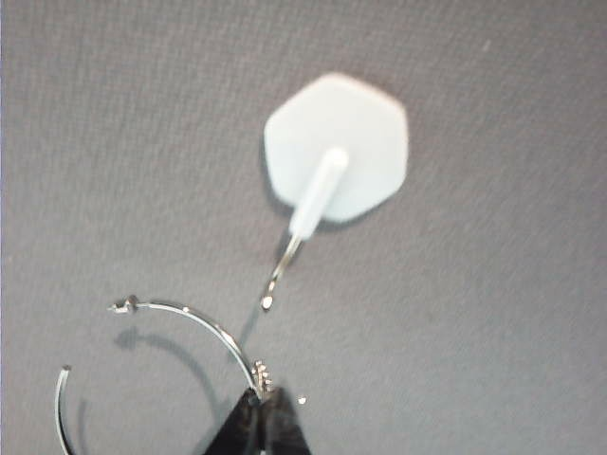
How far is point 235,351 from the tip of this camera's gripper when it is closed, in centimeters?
3.4

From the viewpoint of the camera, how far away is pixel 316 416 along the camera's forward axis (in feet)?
0.47

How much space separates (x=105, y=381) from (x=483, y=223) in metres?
0.12

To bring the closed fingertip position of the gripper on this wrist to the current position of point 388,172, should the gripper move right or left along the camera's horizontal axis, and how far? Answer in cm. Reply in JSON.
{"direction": "right", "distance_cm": 2.6}

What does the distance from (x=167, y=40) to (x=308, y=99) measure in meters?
0.03

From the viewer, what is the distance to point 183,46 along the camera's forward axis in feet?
0.28

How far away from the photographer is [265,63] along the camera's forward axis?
0.09 metres

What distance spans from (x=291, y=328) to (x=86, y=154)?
0.227 ft

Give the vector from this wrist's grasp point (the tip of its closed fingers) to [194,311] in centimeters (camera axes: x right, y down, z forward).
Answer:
(-2.3, -1.3, 2.6)

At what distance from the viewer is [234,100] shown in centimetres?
9.0

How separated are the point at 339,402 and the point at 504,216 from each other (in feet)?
0.26

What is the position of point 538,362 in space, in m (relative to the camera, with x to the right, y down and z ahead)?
(0.066, 0.039, 0.125)

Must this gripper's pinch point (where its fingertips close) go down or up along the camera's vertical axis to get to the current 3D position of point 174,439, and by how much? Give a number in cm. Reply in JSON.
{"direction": "down", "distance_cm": 3.9}

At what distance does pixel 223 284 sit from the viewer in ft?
0.38

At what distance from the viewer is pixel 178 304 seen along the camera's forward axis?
121 mm

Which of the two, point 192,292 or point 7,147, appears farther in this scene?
point 192,292

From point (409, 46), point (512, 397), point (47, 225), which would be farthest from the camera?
point (512, 397)

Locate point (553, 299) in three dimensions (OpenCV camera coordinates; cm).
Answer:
(6.3, 1.9, 11.3)

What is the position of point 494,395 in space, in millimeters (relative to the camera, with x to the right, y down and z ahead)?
(57, 52, 133)

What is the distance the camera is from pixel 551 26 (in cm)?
7.9

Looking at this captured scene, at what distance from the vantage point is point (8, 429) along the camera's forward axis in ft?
0.52

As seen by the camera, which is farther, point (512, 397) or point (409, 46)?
point (512, 397)

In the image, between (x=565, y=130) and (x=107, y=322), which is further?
(x=107, y=322)

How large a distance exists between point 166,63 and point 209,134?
0.053 feet

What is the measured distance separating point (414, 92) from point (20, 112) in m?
0.08

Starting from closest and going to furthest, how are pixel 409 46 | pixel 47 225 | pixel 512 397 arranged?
pixel 409 46 < pixel 47 225 < pixel 512 397

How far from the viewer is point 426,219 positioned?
0.10m
